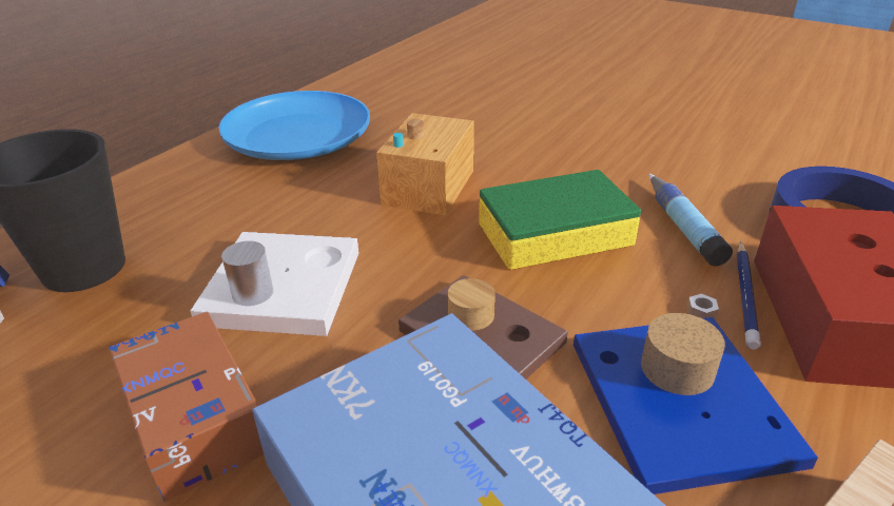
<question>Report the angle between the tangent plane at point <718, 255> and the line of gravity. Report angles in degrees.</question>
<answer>0 degrees</answer>
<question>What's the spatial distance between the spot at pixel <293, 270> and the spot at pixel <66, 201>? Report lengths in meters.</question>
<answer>0.139 metres</answer>
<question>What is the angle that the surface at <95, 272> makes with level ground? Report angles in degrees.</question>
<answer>82 degrees</answer>
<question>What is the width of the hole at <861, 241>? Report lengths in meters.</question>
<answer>0.016 metres</answer>
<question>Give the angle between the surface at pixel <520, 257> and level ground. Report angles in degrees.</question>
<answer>90 degrees</answer>
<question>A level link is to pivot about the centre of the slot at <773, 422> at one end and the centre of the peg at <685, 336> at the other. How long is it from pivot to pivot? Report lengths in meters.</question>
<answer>0.053 metres</answer>
